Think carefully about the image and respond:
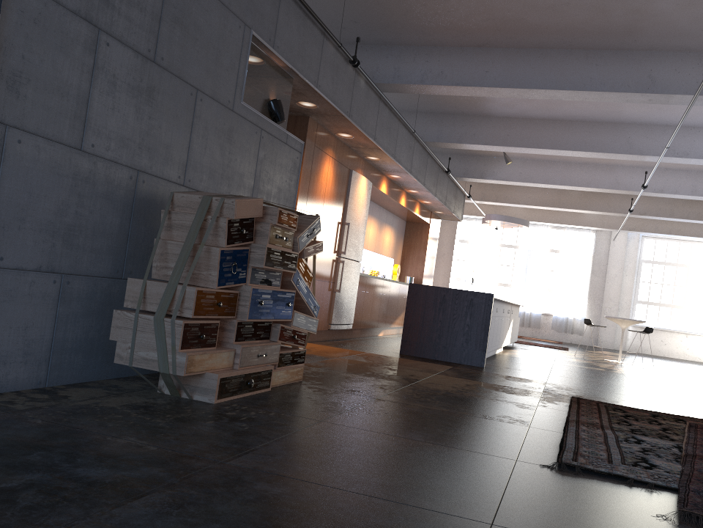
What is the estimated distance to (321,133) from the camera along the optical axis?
8.07 m

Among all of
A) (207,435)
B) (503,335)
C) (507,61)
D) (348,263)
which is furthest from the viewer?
(503,335)

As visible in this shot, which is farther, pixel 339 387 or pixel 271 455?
pixel 339 387

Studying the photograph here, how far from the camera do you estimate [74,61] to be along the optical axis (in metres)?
3.60

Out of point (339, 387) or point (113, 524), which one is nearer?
point (113, 524)

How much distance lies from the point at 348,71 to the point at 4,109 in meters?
4.67

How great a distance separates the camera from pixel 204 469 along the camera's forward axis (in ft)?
8.26

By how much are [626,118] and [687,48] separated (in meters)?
2.76

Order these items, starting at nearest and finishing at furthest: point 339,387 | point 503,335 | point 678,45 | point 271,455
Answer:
point 271,455, point 339,387, point 678,45, point 503,335

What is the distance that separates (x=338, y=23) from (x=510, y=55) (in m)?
2.15

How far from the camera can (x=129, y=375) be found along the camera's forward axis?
4334mm

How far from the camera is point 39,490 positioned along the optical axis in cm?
209

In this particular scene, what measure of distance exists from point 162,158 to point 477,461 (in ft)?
9.21

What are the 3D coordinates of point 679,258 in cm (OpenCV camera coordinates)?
(1046, -18, 2027)

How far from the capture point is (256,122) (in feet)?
18.2

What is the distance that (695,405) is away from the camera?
7035 millimetres

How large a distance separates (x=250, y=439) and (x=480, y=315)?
18.7 ft

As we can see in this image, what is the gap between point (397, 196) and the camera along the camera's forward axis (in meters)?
11.6

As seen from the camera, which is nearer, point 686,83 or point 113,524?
point 113,524

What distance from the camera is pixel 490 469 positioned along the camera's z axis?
306 cm

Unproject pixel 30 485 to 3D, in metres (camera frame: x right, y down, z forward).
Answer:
(-1.03, 0.71, 2.13)

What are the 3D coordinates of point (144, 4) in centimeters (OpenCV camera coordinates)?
(-127, -159, 407)

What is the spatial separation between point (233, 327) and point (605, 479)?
236 cm
